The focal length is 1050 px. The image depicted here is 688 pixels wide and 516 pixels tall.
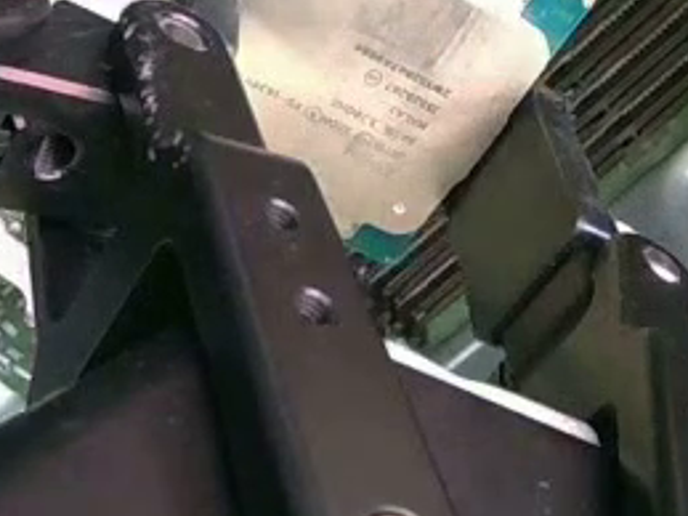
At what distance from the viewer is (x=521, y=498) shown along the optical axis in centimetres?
8.5

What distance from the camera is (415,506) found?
0.224 feet

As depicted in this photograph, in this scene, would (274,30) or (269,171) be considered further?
(274,30)

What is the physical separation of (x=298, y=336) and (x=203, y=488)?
1.2 centimetres

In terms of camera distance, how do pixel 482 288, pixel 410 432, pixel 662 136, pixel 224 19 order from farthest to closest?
pixel 662 136 > pixel 482 288 > pixel 224 19 > pixel 410 432

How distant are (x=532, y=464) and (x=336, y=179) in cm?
6.9

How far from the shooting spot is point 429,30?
5.39 inches

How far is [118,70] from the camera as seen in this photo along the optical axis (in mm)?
105

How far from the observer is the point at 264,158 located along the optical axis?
3.61 inches

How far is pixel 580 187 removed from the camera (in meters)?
0.13

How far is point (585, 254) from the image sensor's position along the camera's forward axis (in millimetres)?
125

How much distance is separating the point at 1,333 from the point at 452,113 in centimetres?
17.5

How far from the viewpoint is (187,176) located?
0.09 m

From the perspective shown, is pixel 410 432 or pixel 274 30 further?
pixel 274 30

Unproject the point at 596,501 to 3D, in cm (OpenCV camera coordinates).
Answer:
(2.0, 1.9, 9.0)

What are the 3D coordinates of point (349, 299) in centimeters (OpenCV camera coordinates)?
(0.0, 0.3, 8.2)

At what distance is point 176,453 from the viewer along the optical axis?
0.233 feet

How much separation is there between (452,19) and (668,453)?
6.7cm

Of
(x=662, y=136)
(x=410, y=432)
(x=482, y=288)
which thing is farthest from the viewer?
(x=662, y=136)

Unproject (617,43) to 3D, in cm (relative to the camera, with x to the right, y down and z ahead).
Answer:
(6.3, -4.9, 23.9)

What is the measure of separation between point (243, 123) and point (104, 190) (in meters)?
0.02

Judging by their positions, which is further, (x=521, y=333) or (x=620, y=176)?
(x=620, y=176)

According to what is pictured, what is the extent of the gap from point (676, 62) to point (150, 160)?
0.589 feet
